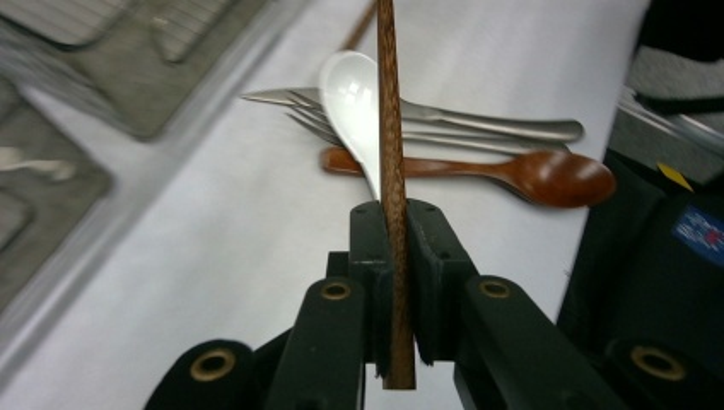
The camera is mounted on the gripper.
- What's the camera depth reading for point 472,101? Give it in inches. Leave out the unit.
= 10
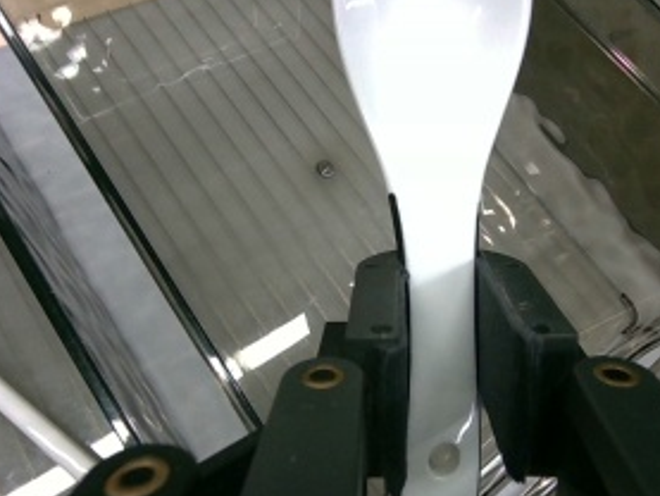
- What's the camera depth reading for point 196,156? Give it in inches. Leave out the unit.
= 9
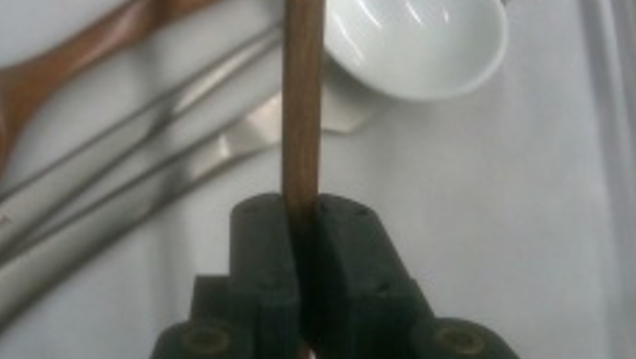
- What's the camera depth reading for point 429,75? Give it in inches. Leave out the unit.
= 6
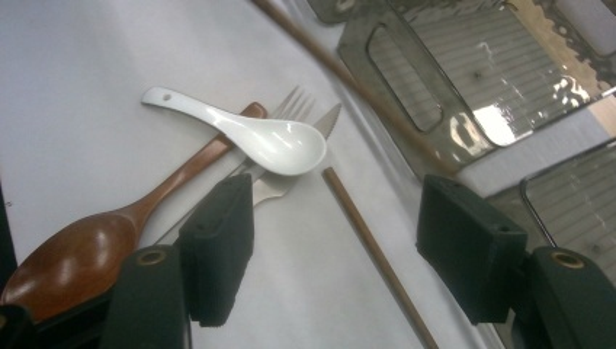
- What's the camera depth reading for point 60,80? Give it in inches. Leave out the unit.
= 9
